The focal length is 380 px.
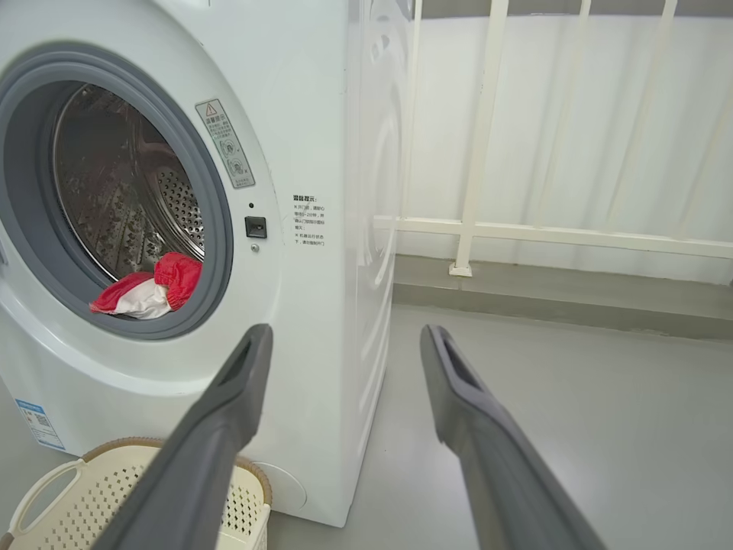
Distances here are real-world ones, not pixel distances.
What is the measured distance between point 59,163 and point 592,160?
1.255 m

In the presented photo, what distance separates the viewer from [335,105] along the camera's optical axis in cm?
28.8

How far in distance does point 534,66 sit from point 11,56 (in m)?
1.119

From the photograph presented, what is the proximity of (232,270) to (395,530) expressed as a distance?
450 mm

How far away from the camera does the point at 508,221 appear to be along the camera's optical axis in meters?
1.200

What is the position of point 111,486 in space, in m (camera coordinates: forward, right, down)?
(0.491, -0.365, 0.306)

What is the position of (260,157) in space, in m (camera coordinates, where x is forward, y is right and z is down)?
(0.330, -0.097, -0.107)

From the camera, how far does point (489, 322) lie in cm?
110.0

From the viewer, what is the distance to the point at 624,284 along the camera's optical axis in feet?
4.196

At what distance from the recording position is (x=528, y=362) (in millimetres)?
933

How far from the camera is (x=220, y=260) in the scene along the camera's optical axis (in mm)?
385

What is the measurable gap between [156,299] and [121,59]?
0.304 metres

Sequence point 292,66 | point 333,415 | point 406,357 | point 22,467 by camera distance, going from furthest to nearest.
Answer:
point 406,357, point 22,467, point 333,415, point 292,66

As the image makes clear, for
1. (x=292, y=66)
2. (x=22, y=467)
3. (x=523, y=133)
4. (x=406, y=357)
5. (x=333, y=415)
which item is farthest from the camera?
(x=523, y=133)

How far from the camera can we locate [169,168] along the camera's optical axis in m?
0.689

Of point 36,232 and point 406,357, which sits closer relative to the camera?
point 36,232

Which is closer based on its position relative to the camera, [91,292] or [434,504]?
[91,292]

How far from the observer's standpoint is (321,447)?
0.449 metres

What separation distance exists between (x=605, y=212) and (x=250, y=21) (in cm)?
119.0

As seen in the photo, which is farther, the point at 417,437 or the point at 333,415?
the point at 417,437

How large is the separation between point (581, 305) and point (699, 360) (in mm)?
301

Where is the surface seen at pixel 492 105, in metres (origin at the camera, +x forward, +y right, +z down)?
(0.998, 0.327, -0.447)

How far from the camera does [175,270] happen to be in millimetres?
475
